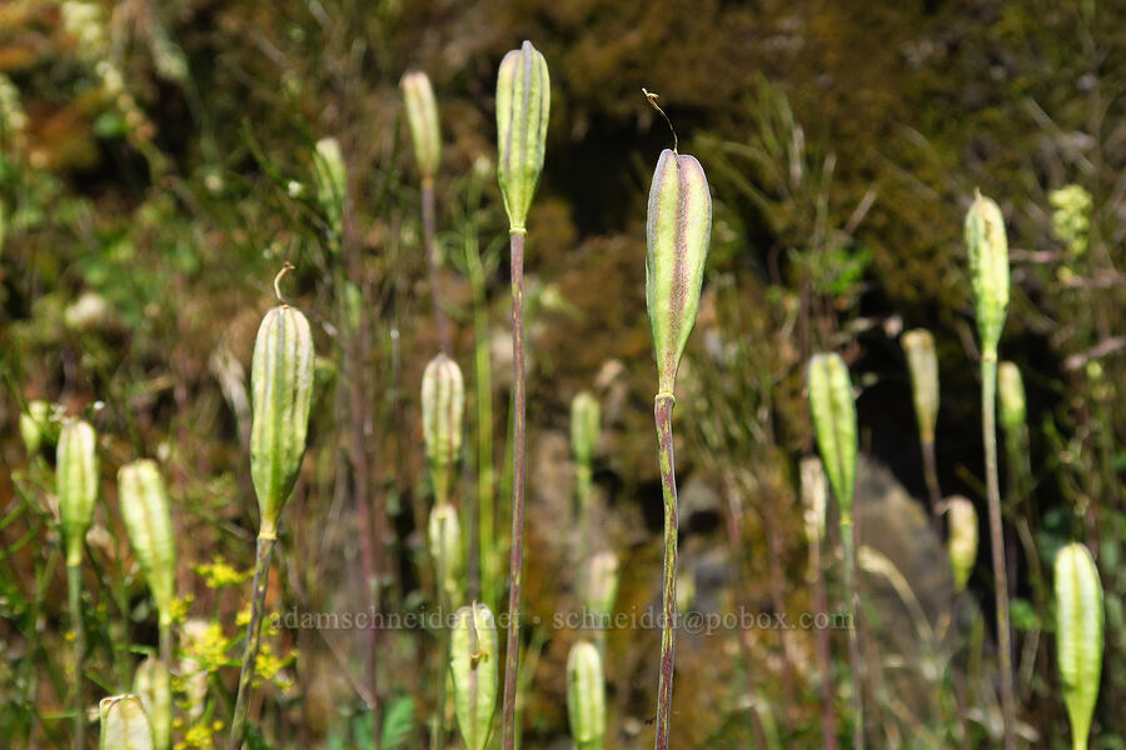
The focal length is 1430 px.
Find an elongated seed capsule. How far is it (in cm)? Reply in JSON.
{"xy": [676, 256], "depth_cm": 22.7}
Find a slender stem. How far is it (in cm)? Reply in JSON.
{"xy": [434, 263], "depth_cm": 36.5}
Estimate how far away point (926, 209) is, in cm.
42.6
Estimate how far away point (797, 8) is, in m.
0.453
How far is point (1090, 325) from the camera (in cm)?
40.4
